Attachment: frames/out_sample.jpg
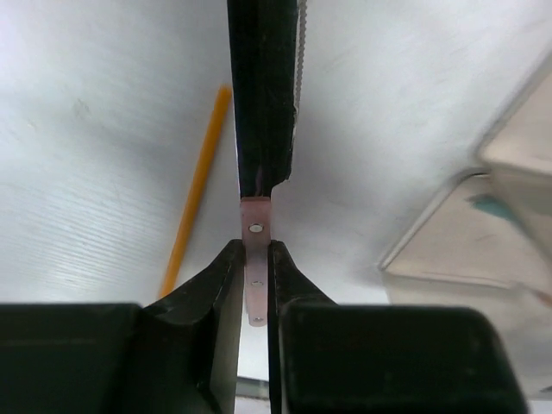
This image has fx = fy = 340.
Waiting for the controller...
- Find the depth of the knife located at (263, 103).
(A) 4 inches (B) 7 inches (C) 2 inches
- (A)
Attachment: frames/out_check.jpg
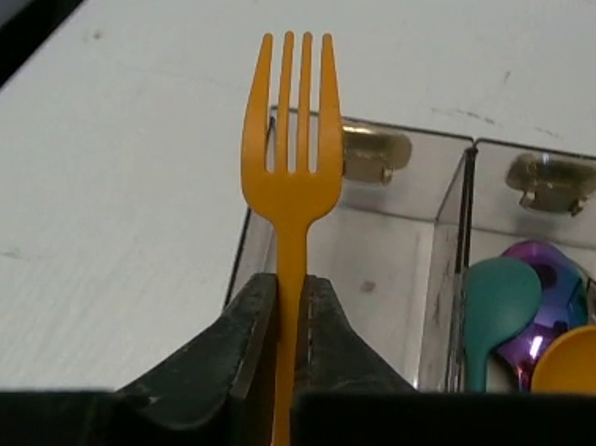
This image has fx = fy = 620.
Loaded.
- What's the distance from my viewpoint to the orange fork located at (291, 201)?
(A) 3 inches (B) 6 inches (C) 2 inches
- (B)
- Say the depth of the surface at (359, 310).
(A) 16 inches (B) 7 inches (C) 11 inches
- (C)
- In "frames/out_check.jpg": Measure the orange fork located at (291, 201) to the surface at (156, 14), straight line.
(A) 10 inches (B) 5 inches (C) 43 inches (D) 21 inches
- (A)
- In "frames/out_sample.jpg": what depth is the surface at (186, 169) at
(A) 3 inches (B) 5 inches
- (B)
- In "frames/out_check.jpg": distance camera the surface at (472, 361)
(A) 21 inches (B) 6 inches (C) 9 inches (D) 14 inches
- (C)
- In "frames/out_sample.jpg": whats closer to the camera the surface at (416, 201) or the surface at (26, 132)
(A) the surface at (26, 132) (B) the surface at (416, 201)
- (A)
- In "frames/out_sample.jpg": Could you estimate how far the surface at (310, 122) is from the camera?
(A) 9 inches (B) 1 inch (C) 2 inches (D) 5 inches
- (D)
